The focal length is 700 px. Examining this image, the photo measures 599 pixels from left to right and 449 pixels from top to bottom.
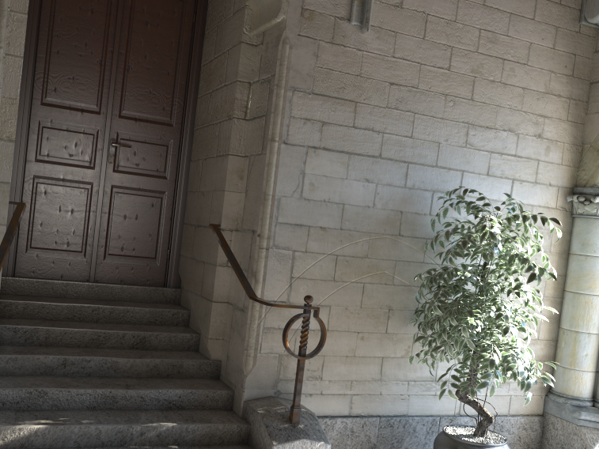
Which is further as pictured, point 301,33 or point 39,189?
point 39,189

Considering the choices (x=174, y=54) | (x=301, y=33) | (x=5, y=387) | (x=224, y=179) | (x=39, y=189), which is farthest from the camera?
(x=174, y=54)

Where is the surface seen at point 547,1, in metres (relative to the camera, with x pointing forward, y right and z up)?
(4.21, 1.46, 1.31)

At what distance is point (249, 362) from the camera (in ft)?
11.6

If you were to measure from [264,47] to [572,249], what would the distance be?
87.5 inches

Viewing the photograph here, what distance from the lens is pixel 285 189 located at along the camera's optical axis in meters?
3.57

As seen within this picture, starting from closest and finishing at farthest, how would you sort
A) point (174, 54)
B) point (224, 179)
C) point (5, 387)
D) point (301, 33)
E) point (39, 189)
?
point (5, 387) → point (301, 33) → point (224, 179) → point (39, 189) → point (174, 54)

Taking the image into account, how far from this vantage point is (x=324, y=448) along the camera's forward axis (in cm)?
327

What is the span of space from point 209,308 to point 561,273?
2.19 meters

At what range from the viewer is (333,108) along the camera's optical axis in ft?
12.0

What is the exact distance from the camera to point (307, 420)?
3374mm

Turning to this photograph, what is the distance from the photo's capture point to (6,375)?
339 centimetres

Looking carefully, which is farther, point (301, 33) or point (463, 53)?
point (463, 53)

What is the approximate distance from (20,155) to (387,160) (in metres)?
2.14

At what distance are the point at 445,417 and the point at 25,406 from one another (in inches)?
90.3

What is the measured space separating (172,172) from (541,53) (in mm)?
2375

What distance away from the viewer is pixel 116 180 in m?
4.39

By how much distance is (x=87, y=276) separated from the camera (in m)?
4.34

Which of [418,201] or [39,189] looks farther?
[39,189]

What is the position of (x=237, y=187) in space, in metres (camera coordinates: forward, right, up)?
(3.88, -0.34, 0.20)

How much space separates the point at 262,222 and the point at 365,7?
124cm

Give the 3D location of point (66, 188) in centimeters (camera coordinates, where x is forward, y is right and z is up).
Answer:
(427, -143, 22)

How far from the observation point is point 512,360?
333 centimetres
